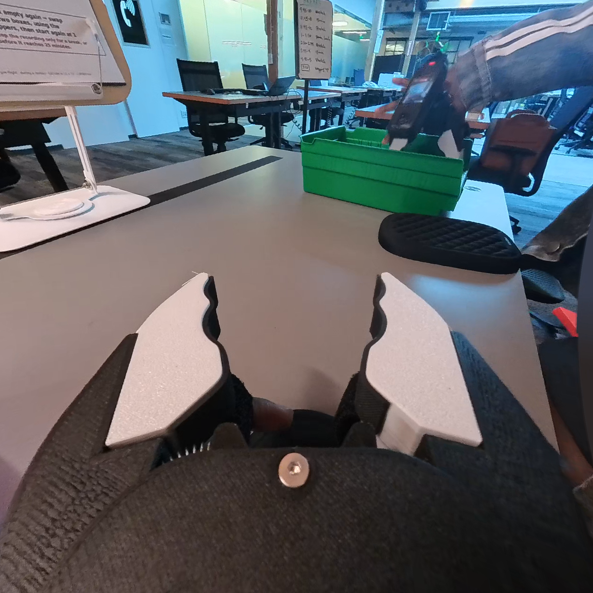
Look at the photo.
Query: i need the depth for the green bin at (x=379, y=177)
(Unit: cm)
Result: 44.3cm.
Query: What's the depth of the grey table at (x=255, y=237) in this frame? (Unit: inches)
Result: 15.1in.
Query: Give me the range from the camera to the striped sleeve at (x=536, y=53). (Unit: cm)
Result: 33.3cm.
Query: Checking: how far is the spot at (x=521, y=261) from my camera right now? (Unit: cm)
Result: 33.3cm.
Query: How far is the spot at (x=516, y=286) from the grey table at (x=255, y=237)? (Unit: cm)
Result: 34.2cm.
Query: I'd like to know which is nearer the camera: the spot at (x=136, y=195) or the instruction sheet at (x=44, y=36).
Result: The instruction sheet at (x=44, y=36).
